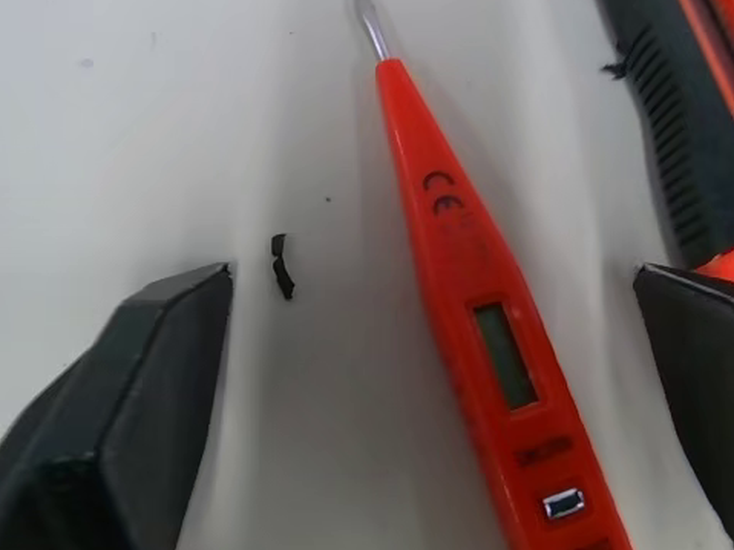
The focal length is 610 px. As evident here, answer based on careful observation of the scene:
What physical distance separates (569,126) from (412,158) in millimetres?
34

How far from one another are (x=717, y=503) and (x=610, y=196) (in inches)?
2.18

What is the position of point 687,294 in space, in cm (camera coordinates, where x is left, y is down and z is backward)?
(-4.4, 0.3, -8.2)

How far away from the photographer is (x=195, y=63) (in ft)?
0.36

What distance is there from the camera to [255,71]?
0.11m

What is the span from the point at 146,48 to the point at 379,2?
0.146 feet

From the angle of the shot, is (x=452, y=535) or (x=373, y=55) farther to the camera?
(x=373, y=55)

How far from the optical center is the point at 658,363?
0.316 feet

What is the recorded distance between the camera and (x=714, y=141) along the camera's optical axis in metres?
0.10

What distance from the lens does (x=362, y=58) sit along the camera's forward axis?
0.11 m

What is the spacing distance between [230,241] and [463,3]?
0.07 meters

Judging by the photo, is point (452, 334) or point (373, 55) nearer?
point (452, 334)

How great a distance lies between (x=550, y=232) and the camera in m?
0.11

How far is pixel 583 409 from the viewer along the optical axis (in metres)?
0.10

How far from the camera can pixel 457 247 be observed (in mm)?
96

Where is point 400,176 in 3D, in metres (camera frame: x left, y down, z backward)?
(-0.006, -0.016, -0.102)

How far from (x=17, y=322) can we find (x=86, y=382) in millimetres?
39

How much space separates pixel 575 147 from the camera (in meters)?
0.11

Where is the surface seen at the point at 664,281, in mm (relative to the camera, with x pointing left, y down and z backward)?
(-43, 1, -87)

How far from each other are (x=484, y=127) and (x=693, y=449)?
0.06m
